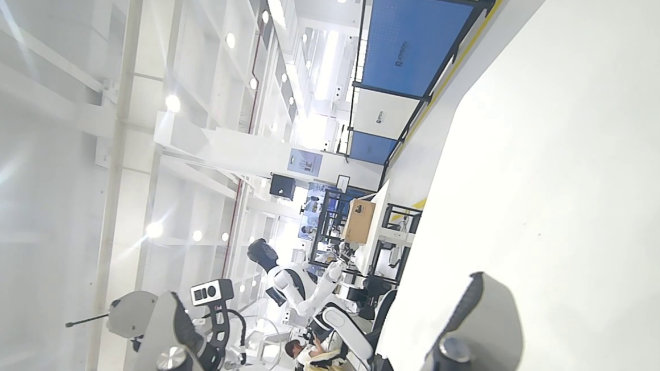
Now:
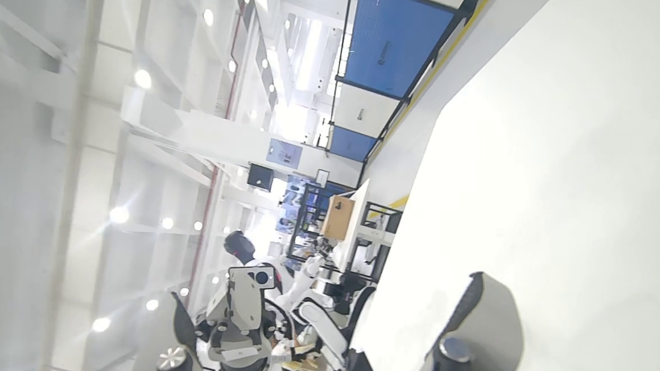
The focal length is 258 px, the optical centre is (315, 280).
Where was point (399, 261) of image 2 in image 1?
[419, 262]
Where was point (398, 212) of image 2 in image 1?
[420, 213]
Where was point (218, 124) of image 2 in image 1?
[242, 139]
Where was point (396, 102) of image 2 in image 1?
[416, 101]
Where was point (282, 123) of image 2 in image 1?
[302, 133]
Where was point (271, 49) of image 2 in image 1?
[289, 64]
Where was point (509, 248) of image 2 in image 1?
[528, 241]
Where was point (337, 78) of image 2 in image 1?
[354, 84]
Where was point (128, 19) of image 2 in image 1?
[159, 50]
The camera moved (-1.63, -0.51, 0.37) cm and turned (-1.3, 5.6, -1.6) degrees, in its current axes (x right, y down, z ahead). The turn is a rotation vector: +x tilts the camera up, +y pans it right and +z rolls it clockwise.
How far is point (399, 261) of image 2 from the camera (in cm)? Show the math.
Same point in image 1: (419, 262)
Lens distortion: small
With the camera's turn undone = (419, 262) rotated by (1.3, -5.6, 1.6) degrees = (391, 259)
Shift in x = 391 - 399 = -8 px, too small to triangulate
Depth by eye ≈ 56.6 cm
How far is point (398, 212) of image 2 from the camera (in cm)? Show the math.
Same point in image 1: (420, 213)
Lens distortion: small
With the camera's turn undone = (420, 213) rotated by (1.3, -5.6, 1.6) degrees = (394, 212)
Shift in x = 394 - 398 = -4 px, too small to triangulate
Depth by eye ≈ 236.6 cm
